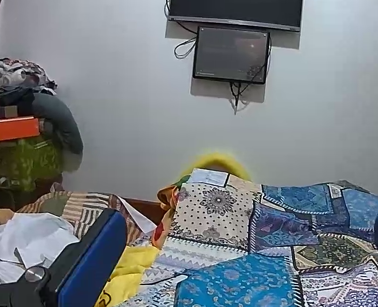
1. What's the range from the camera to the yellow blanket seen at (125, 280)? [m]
0.60 metres
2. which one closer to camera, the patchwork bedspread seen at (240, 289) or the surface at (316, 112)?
the patchwork bedspread seen at (240, 289)
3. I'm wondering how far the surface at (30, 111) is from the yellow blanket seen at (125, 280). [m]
1.25 metres
